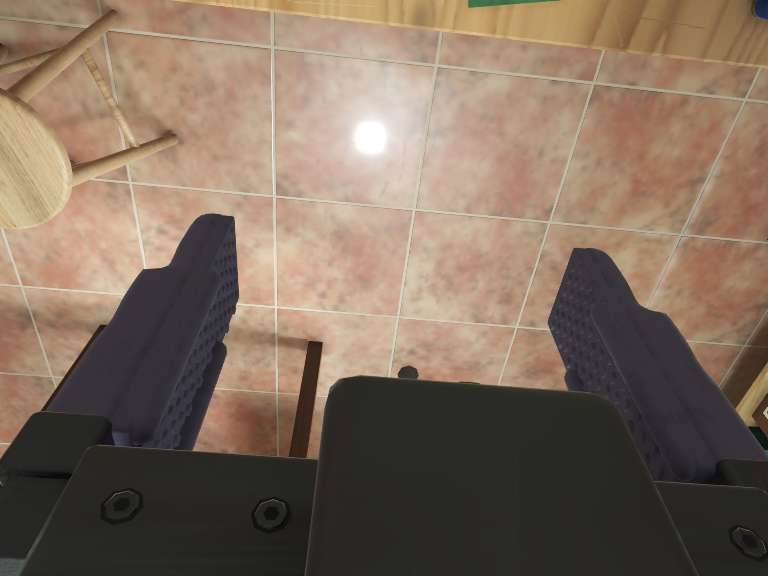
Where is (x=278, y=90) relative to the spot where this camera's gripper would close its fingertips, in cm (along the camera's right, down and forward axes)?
(-27.5, -50.1, 121.7)

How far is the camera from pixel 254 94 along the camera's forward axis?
4.530 feet

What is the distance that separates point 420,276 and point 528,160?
477 millimetres

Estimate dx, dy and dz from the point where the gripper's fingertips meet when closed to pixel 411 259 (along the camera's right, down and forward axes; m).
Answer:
(0.080, -0.084, 1.507)

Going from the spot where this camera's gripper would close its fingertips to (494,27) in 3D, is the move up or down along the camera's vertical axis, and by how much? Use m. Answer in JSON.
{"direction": "up", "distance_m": 0.286}

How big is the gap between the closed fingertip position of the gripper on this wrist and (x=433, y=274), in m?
1.547

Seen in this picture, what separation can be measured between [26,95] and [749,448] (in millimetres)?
1238

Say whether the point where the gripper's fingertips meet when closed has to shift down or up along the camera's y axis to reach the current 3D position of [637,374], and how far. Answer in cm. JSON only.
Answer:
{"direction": "down", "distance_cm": 2.2}

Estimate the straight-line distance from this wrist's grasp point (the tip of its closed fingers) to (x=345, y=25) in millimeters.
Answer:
1296

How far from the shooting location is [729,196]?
1.545 m

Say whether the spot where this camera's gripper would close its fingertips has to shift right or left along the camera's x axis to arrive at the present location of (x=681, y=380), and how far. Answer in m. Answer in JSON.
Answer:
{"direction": "right", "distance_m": 0.055}

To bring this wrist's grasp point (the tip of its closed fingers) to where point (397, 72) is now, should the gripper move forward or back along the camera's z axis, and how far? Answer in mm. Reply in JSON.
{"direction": "forward", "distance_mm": 1192}

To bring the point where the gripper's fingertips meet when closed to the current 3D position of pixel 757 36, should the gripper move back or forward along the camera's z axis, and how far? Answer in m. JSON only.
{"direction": "forward", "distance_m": 0.447}

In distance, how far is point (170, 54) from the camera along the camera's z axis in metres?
1.326

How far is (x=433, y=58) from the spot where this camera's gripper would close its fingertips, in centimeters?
130.8

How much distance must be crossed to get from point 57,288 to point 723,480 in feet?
6.482

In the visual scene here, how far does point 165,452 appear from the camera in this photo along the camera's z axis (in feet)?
0.234

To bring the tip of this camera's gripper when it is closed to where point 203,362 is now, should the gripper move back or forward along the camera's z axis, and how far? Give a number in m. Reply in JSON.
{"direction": "back", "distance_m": 0.032}

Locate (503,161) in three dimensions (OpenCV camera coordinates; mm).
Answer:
(330, -350, 1484)

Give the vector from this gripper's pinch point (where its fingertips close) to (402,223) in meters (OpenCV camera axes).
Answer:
(0.050, -0.187, 1.436)
